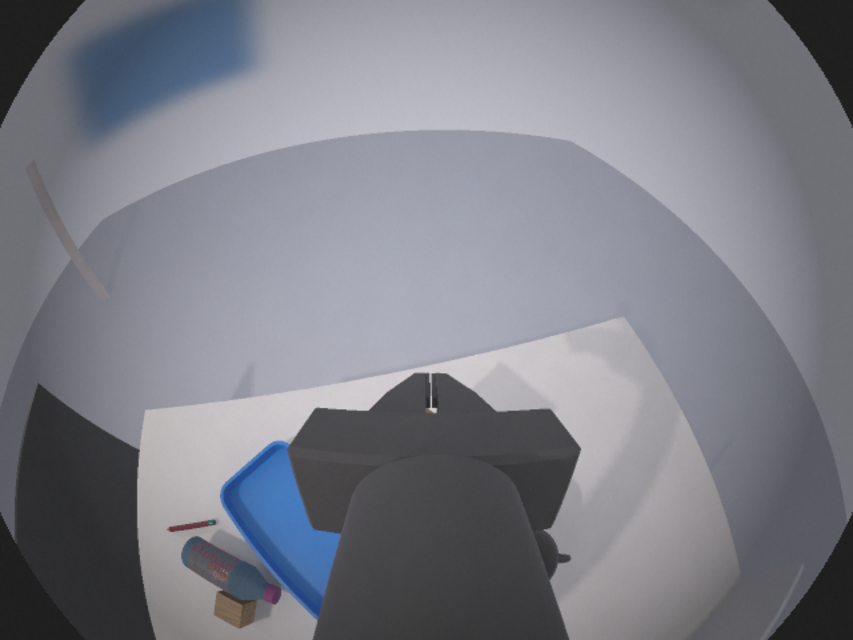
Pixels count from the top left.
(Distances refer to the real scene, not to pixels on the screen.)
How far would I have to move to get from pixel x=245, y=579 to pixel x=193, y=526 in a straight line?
14.9cm

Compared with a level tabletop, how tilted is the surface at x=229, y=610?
0 degrees

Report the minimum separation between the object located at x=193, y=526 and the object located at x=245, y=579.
2.3cm

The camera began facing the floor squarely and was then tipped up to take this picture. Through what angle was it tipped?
39 degrees

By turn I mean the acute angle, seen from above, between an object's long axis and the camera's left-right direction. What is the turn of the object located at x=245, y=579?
8 degrees

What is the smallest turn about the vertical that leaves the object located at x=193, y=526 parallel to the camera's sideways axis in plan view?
26 degrees

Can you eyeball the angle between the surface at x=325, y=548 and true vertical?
90 degrees

